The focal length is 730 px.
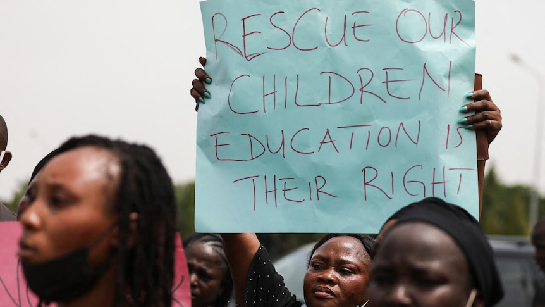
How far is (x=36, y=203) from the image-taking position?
2.05 m

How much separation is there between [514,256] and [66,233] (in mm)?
7246

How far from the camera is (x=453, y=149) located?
2.98 m

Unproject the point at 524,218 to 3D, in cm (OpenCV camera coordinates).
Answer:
(1420, 367, 4094)

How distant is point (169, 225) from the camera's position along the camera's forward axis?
7.39 feet

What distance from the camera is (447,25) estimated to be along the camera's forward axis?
121 inches

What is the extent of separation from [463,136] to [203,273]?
225cm

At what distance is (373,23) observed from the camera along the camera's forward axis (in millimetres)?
3131

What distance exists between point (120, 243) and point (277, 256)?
2294cm

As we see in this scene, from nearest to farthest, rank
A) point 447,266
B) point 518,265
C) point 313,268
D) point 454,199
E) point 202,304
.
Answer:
1. point 447,266
2. point 454,199
3. point 313,268
4. point 202,304
5. point 518,265

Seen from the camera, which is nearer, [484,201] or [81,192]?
[81,192]

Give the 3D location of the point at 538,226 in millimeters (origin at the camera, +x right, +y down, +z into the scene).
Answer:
(1988, 547, 5418)

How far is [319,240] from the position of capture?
3.88 m

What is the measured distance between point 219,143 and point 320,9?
0.73 meters

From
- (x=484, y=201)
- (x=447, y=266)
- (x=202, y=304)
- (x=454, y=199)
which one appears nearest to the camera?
(x=447, y=266)

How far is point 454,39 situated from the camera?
3.06m

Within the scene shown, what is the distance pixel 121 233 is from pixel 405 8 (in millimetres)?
1656

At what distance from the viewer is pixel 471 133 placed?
2965mm

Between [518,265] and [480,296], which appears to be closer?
[480,296]

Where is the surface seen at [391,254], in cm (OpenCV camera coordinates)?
(34, 28, 206)

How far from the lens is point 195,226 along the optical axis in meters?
3.10

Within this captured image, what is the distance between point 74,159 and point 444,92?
160cm

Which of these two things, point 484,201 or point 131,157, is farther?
point 484,201
